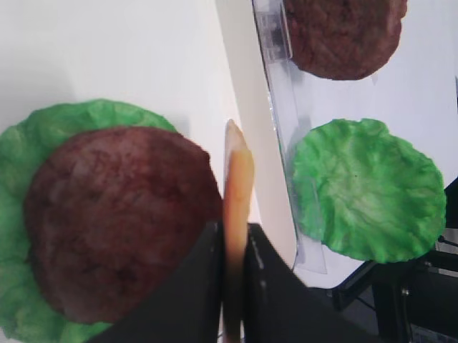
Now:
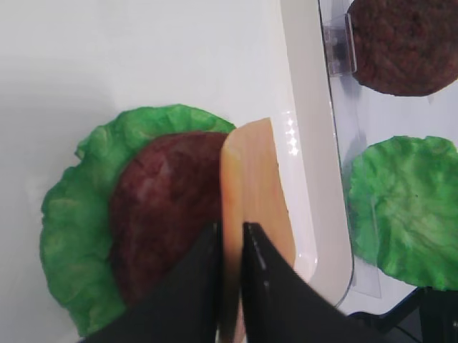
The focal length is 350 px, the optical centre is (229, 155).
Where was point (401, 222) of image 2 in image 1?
[344, 201]
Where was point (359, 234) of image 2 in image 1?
[305, 215]
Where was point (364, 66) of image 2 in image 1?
[302, 51]
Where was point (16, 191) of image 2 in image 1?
out of view
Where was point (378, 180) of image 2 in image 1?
[321, 162]
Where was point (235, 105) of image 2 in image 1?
[170, 96]
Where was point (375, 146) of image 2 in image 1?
[316, 130]
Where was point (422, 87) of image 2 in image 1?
[355, 71]
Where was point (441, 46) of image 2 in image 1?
[370, 30]
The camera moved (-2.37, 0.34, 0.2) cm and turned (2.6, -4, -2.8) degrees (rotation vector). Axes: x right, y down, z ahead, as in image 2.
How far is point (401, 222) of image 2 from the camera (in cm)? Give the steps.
In image 1: (344, 201)
Lens distortion: small
With the camera's turn undone = (344, 201) rotated by (-2.6, 4, 2.8) degrees = (370, 225)
Shift in x = 370 - 401 = -31 px
Pixels from centre = 370 - 229 = 141 px
Depth = (focal length × move right - pixels from centre × move ahead) / shift = (350 × (-2.37) - 141 × 0.2) / (-31) = (-829.5 - 28.2) / (-31) = -857.7 / (-31) = 27.7 cm
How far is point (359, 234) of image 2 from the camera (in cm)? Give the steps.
In image 1: (305, 215)
Lens distortion: small
With the camera's turn undone = (305, 215) rotated by (-2.6, 4, 2.8) degrees = (328, 237)
Shift in x = 328 - 359 = -31 px
Pixels from centre = 328 - 229 = 99 px
Depth = (focal length × move right - pixels from centre × move ahead) / shift = (350 × (-2.37) - 99 × 0.2) / (-31) = (-829.5 - 19.8) / (-31) = -849.3 / (-31) = 27.4 cm
